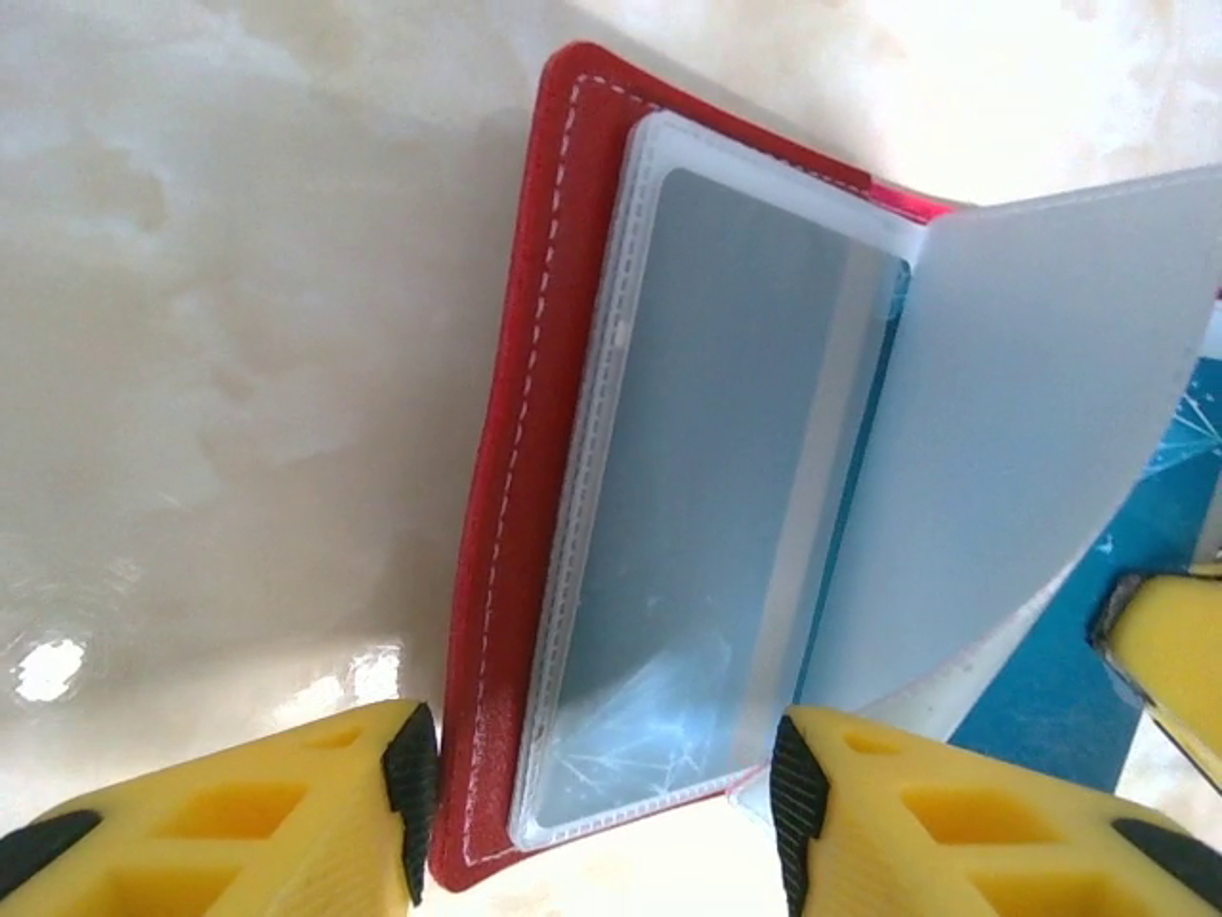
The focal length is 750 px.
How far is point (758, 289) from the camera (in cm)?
10.1
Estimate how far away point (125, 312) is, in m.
0.090
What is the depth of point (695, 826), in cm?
14.0
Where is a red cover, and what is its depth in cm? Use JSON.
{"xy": [592, 94], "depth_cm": 8.5}
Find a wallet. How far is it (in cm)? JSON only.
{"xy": [816, 411], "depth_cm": 11.1}
